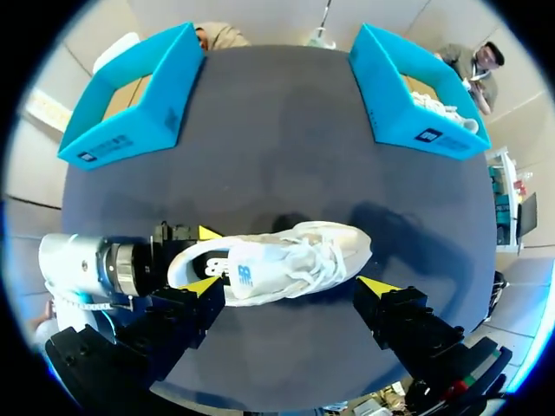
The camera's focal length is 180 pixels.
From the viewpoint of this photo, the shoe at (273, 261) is 8.1 in away.
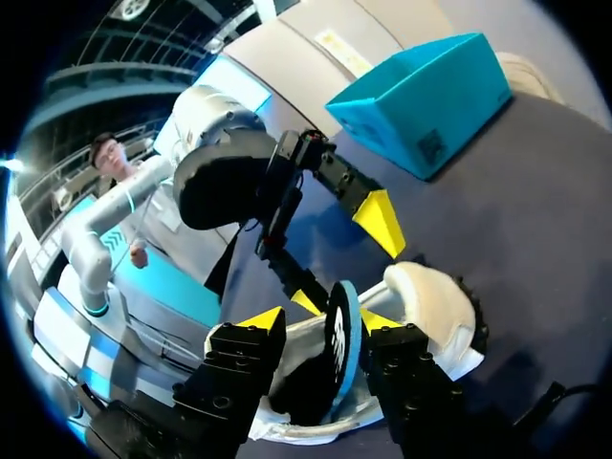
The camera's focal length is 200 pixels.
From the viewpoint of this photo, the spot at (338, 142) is 25.7 in away.
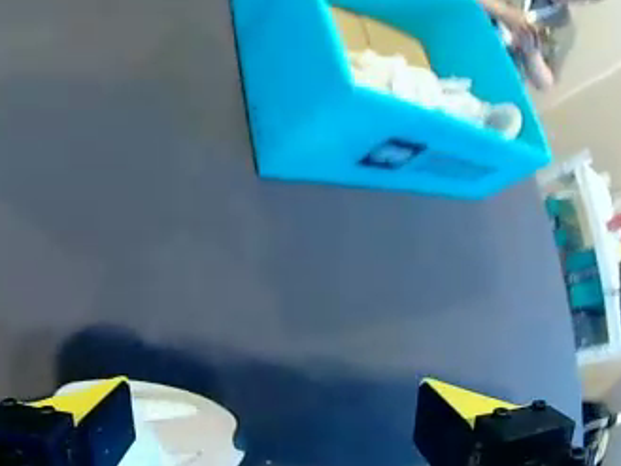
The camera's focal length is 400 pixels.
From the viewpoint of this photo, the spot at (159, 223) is 11.5 in away.
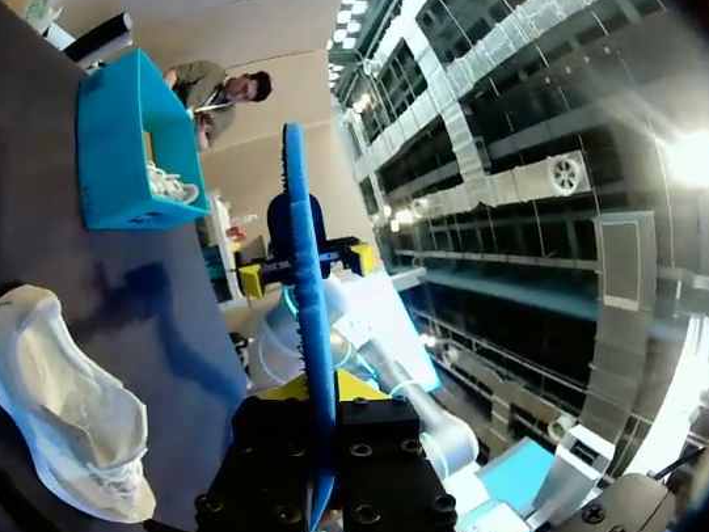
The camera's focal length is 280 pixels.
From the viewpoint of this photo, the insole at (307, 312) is 3.1 in away.
